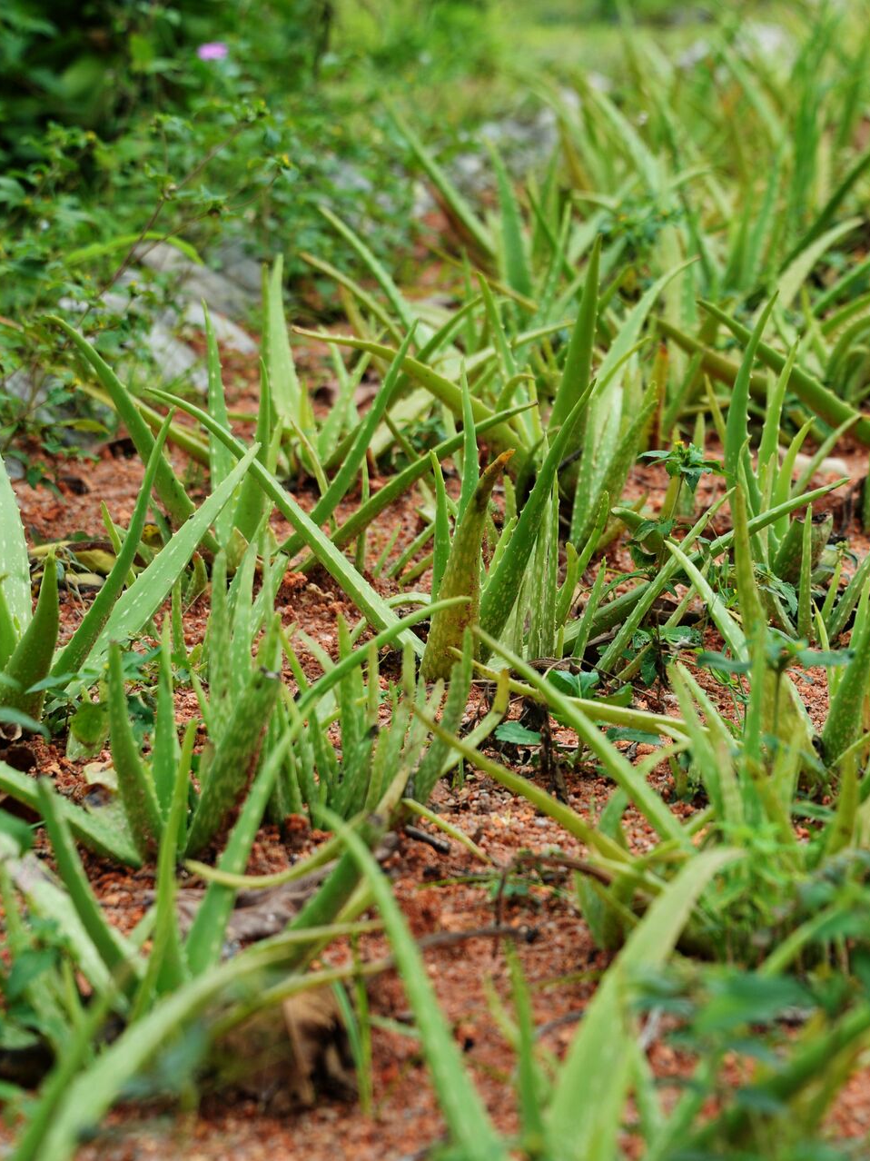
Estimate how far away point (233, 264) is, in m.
5.237
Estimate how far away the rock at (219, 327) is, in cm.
498.5
